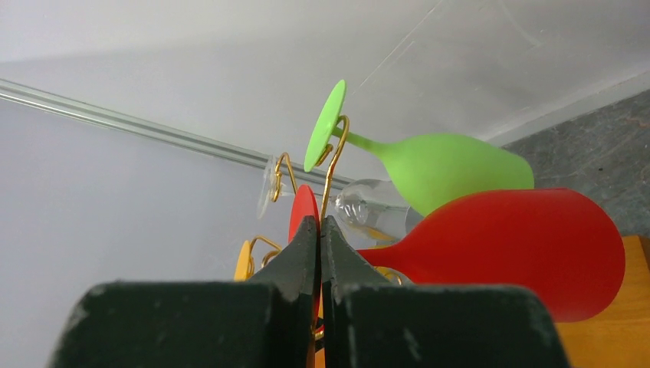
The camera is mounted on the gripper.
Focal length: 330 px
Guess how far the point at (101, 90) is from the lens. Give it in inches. 24.3 inches
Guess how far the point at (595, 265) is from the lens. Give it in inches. 7.0 inches
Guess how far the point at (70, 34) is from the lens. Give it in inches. 18.7 inches
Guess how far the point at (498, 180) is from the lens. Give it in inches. 10.1 inches
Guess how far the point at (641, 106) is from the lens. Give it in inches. 13.9 inches
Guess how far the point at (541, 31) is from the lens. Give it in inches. 13.6 inches
